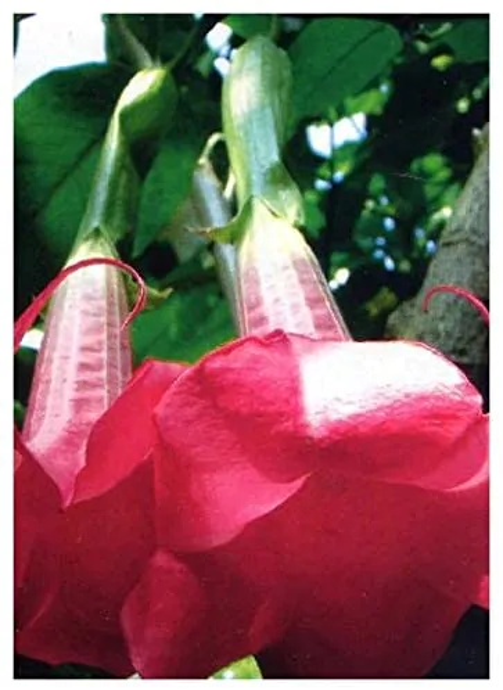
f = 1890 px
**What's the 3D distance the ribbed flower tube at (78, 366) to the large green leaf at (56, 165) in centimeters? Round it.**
21

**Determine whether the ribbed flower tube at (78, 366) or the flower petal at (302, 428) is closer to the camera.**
flower petal

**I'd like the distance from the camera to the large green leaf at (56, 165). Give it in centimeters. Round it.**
86

